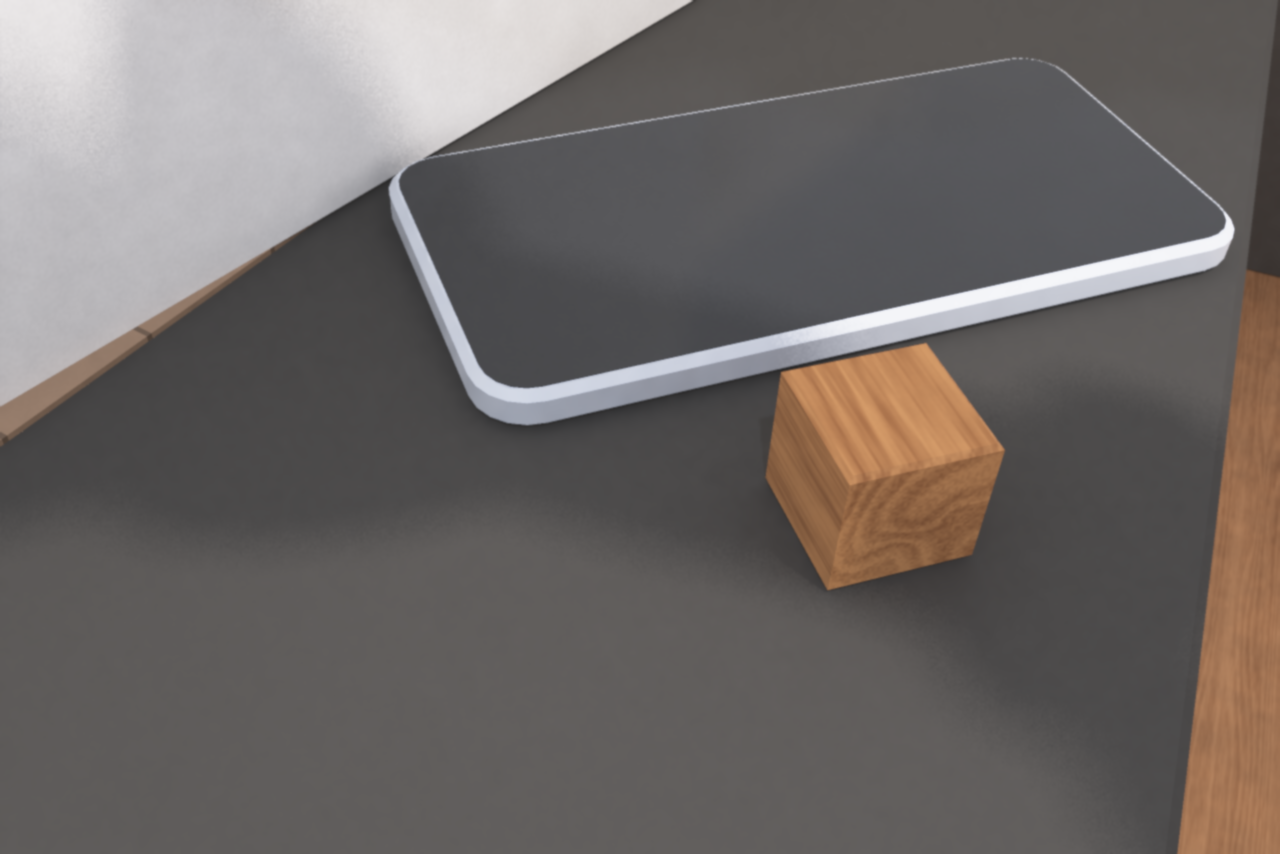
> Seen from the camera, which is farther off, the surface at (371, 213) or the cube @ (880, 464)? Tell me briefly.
the surface at (371, 213)
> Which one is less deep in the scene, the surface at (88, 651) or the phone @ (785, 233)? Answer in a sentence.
The surface at (88, 651) is closest.
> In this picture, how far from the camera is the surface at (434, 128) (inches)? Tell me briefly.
Approximately 11.4 inches.
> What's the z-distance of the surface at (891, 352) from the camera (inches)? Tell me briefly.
Roughly 8.5 inches.
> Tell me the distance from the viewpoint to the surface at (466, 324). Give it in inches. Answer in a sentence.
Its depth is about 9.5 inches.
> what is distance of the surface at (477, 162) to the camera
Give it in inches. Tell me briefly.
Depth: 11.0 inches.
